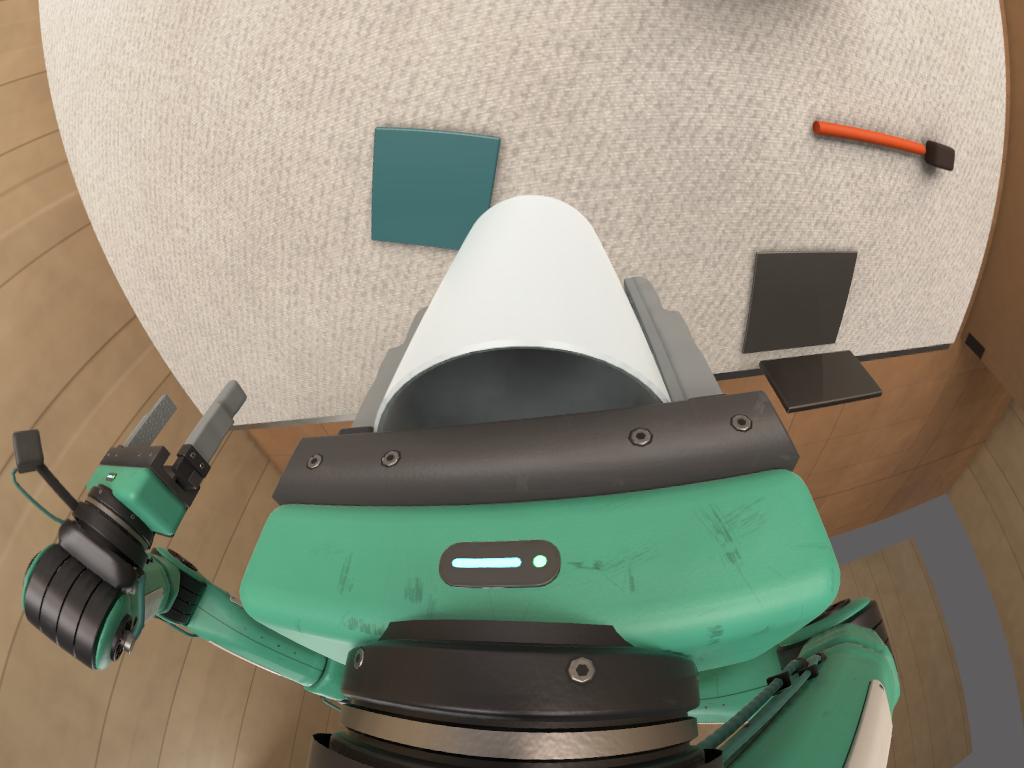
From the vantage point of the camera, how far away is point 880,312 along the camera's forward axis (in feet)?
1.34

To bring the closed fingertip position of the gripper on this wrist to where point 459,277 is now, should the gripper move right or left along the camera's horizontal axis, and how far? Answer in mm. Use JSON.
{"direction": "left", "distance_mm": 24}

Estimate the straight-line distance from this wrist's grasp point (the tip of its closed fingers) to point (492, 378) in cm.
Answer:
3.4

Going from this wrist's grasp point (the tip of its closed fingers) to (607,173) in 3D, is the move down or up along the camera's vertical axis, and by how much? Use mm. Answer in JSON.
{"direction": "up", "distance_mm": 183}

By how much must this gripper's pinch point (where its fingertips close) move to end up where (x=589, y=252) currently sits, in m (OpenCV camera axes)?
(0.016, -0.012, -0.041)

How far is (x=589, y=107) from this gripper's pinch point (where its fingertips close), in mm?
287

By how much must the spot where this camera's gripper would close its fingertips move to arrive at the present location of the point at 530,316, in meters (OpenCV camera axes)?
(-0.005, 0.017, -0.085)

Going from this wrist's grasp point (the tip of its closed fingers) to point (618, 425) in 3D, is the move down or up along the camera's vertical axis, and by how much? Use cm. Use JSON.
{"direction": "down", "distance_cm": 3.8}

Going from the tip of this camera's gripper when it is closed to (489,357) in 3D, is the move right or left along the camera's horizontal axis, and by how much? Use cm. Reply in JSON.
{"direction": "left", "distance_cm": 1.9}

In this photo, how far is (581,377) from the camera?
0.538 ft

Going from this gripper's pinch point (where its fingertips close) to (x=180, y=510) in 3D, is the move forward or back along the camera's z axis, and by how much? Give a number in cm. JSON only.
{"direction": "forward", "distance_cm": 3.8}

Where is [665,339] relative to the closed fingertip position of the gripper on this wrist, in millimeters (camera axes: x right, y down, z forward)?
(37, 17, -49)

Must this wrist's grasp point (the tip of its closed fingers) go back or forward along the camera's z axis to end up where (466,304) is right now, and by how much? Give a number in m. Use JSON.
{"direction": "back", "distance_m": 0.074}

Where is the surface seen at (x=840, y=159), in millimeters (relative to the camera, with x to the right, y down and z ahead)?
(382, -261, 294)

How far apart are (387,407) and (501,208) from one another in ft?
0.37

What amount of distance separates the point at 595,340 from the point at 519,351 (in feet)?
0.38

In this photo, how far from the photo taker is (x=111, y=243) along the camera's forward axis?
1.276 ft

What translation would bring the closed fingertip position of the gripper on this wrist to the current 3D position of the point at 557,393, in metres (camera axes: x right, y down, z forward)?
(0.010, 0.034, 0.003)

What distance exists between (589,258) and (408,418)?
0.07m

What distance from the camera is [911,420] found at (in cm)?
171.3
